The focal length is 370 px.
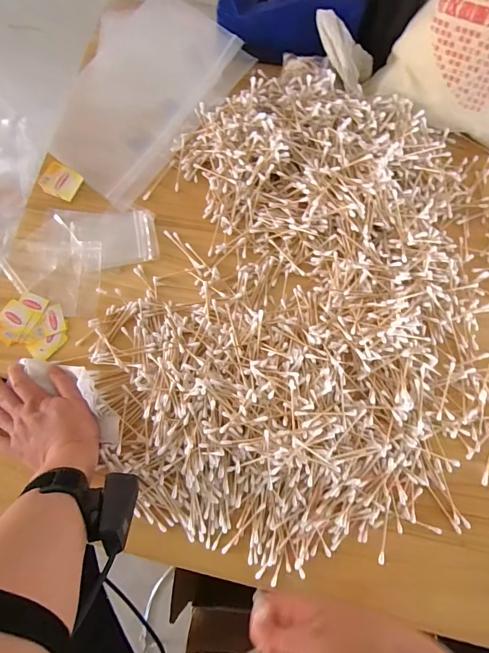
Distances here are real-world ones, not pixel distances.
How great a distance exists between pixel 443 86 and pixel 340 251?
0.808 feet

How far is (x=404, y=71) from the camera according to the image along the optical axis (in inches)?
19.63

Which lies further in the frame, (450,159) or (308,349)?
(450,159)

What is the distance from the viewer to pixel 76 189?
1.772 feet

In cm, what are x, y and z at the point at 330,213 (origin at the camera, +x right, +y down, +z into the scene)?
(11.1, -14.6, 47.9)

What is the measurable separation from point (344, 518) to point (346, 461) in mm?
65

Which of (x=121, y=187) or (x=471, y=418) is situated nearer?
(x=471, y=418)

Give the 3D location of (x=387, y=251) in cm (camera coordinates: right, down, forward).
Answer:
(18.6, -9.8, 48.4)

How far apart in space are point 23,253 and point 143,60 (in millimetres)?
350

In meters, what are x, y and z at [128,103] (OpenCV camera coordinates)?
(-0.179, -0.343, 0.573)

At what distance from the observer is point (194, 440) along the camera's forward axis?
0.423 meters

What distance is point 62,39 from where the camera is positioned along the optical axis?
2.804 feet

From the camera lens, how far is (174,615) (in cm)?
52.2

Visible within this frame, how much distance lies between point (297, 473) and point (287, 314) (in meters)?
0.192

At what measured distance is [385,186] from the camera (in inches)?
18.66

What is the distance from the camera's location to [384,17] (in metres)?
0.492

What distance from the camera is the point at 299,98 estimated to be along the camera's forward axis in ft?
1.656

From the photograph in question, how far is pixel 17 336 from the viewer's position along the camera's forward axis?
0.491 metres

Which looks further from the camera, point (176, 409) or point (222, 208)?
point (222, 208)

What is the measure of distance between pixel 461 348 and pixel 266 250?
0.280 meters

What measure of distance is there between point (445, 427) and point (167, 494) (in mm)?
340
